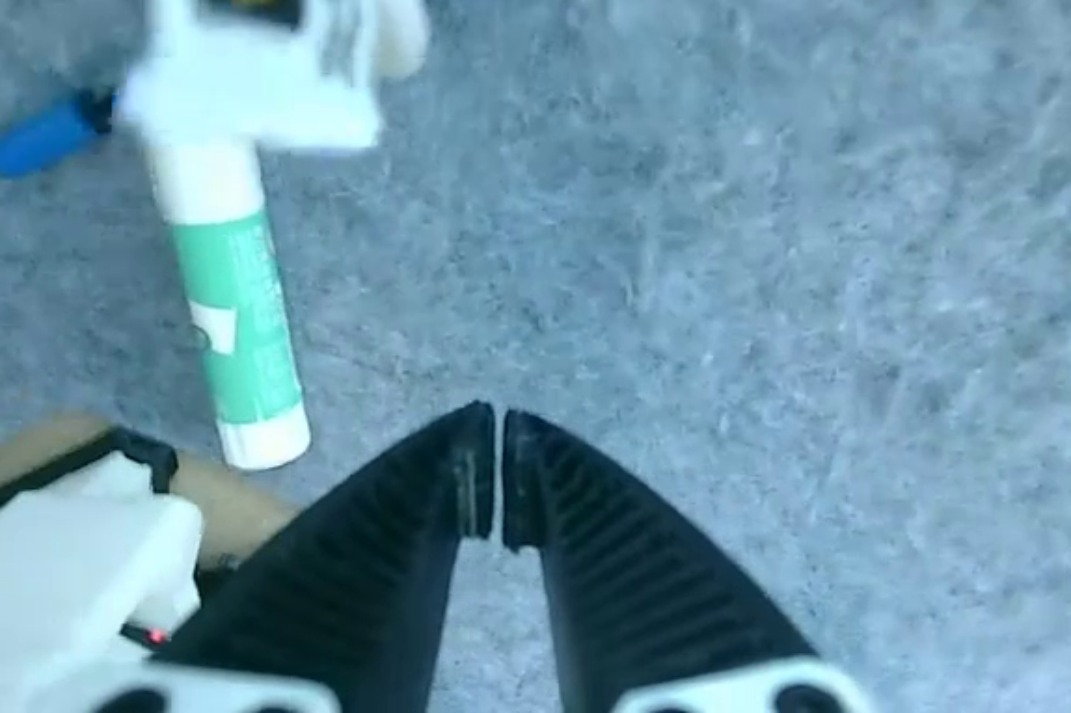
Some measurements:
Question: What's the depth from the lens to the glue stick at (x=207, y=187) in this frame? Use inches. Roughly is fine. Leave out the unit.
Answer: 7

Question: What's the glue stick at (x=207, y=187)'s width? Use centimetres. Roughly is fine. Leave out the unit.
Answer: 2

